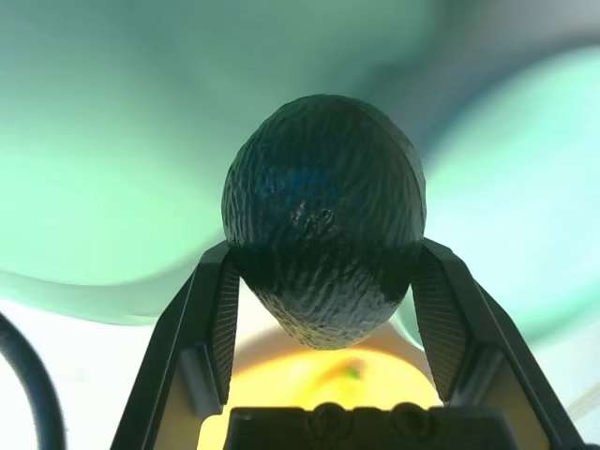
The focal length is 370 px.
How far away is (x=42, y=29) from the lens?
0.141m

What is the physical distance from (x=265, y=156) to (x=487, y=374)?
0.233 ft

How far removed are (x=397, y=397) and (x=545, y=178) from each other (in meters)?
0.183

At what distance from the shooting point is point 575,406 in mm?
340

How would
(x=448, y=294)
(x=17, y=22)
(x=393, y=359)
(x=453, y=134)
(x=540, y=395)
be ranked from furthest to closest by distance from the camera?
(x=393, y=359)
(x=453, y=134)
(x=17, y=22)
(x=448, y=294)
(x=540, y=395)

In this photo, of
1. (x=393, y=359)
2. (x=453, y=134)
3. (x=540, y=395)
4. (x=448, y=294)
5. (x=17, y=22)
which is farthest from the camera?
(x=393, y=359)

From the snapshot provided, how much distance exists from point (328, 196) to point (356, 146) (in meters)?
0.015

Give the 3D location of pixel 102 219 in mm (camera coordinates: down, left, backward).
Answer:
(-2, 96, -183)

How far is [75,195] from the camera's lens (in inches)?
6.87

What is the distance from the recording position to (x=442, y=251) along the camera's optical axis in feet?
0.353

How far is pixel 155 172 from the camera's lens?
175 millimetres

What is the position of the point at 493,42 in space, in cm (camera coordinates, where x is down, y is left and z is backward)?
(-8.3, -9.1, -16.7)

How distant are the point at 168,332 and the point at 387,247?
56mm

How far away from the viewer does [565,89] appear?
18.2 cm

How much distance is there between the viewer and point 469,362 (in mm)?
79

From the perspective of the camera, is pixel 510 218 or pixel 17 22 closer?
pixel 17 22

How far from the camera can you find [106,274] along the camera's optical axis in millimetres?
198

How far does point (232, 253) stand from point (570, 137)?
0.642 ft

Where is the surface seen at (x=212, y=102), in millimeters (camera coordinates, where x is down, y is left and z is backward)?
(-55, 37, -165)

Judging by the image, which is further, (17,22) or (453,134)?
(453,134)

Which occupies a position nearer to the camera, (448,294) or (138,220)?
(448,294)

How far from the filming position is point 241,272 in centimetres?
11.1

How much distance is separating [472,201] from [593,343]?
20.5 cm
